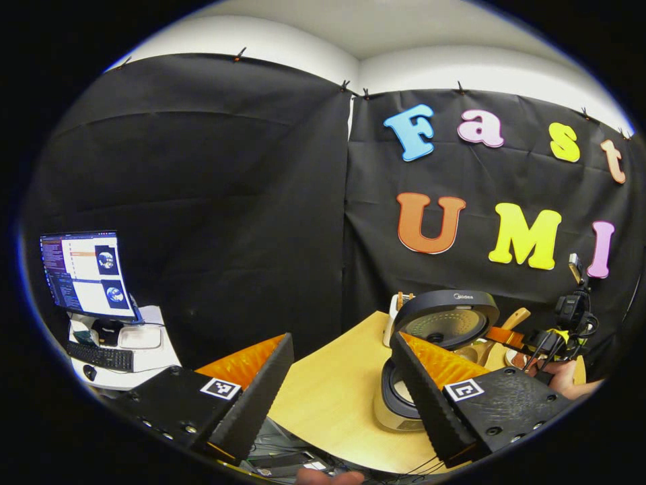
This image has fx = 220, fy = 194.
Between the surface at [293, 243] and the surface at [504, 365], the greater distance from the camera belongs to the surface at [293, 243].
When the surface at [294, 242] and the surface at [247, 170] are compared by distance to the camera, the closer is the surface at [247, 170].
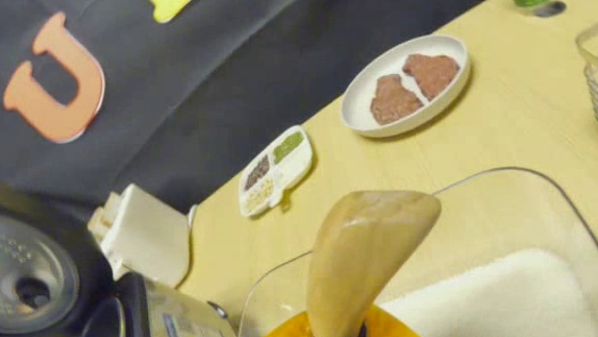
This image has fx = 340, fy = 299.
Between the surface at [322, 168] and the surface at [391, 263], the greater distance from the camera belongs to the surface at [322, 168].
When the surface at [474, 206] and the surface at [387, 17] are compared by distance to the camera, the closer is the surface at [474, 206].
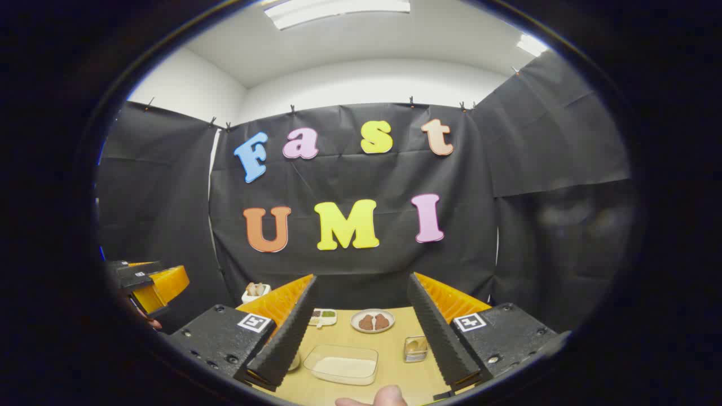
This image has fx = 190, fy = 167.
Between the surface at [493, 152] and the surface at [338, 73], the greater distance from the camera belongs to the surface at [338, 73].
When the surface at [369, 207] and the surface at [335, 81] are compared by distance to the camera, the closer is the surface at [369, 207].
